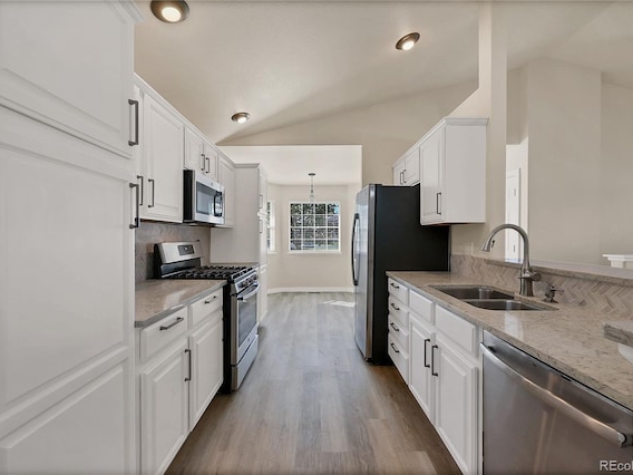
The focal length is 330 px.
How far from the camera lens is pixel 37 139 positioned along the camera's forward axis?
2.72ft

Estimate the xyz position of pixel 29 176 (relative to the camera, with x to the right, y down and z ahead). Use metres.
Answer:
(-0.71, -0.15, 0.81)

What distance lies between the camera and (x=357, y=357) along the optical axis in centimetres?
327

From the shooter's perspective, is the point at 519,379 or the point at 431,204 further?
the point at 431,204

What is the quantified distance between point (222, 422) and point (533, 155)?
425cm

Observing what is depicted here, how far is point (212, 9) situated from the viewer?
205cm

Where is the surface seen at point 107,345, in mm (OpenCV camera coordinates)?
(-703, 362, 1100)

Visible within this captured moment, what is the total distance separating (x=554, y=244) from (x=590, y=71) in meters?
2.17

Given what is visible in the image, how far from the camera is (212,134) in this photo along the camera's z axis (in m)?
3.98

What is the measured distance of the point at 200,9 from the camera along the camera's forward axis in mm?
2017

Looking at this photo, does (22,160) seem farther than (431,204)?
No

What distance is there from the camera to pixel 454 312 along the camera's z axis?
163cm

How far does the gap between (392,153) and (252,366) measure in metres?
3.09

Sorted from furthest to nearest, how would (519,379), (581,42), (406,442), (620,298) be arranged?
(581,42)
(406,442)
(620,298)
(519,379)

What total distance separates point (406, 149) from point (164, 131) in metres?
3.11

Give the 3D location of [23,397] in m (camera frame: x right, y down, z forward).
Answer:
(-0.70, 0.39, 0.79)

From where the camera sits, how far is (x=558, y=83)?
13.1 feet

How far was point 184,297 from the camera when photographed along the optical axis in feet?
5.85

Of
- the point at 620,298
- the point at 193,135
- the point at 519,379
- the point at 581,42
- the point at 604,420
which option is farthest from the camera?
the point at 581,42

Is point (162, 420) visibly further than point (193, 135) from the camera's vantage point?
No

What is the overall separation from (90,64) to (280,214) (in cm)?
637

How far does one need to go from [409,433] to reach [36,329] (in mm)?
1980

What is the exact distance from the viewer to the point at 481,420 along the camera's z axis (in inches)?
53.9
